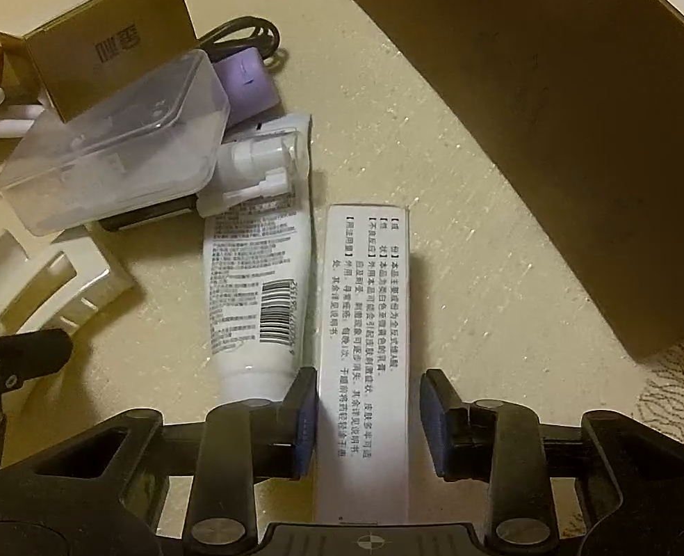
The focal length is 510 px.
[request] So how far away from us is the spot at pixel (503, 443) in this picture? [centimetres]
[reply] Looks like 8.1 centimetres.
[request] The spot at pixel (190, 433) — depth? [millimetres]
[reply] About 92 millimetres from the camera.
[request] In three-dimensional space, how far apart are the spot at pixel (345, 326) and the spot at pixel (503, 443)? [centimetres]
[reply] Somewhere around 6.2 centimetres.
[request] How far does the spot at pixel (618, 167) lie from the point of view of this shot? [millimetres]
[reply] Estimated at 131 millimetres.
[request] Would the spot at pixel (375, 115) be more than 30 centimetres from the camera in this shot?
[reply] No.
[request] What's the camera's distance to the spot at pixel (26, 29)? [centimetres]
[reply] Maybe 28.0 centimetres.
